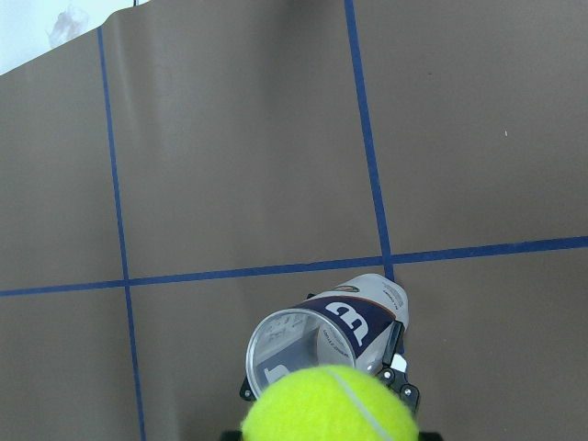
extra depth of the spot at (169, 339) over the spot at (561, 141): 0.22 metres
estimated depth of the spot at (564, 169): 0.38 metres
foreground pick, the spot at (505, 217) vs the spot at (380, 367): the spot at (380, 367)
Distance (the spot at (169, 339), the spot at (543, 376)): 0.46 metres
